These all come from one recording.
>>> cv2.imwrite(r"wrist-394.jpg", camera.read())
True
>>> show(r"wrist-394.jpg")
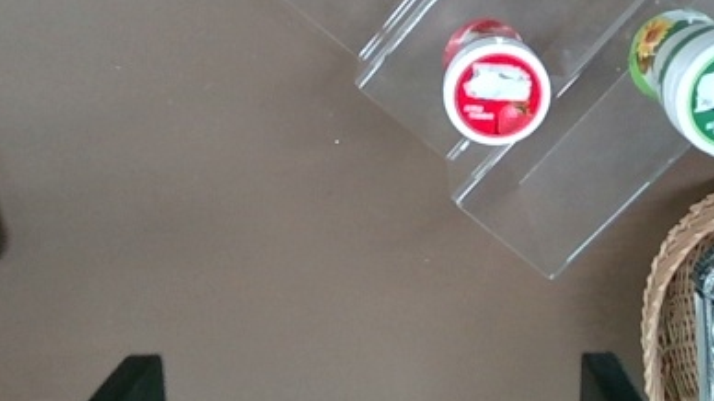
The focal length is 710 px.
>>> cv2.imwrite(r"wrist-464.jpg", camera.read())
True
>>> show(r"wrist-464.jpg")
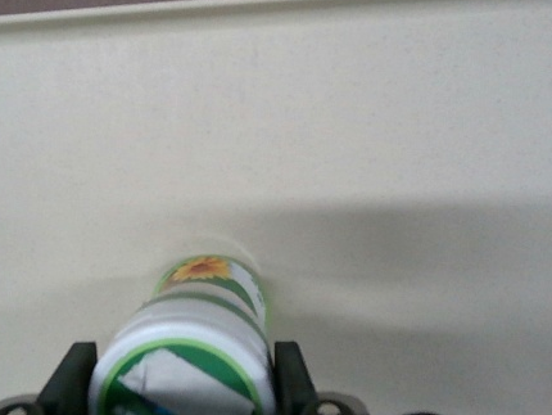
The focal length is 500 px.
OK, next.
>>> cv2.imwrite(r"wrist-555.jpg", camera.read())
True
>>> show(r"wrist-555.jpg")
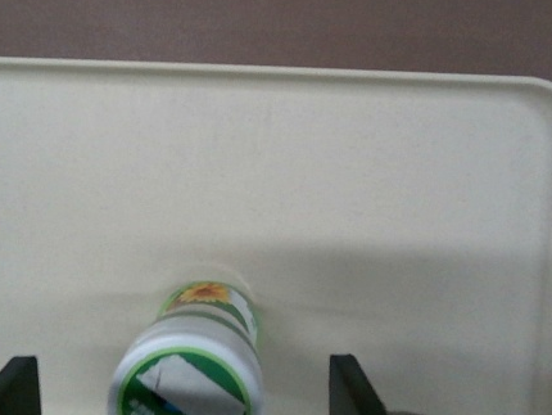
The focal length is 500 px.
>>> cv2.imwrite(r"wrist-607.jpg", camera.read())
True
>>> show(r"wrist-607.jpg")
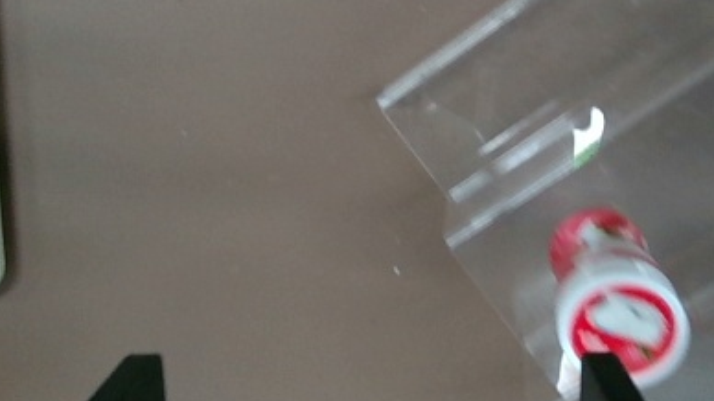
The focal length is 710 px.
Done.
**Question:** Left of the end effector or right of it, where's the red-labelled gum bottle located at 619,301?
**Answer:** right

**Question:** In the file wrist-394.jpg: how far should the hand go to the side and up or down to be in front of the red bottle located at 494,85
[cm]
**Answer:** 4.6 to the right, 4.1 up

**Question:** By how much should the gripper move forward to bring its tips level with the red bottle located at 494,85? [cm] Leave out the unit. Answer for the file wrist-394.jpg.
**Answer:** 21.6

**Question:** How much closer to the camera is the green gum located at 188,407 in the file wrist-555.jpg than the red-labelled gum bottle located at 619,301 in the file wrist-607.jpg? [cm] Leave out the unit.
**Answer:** 13.3

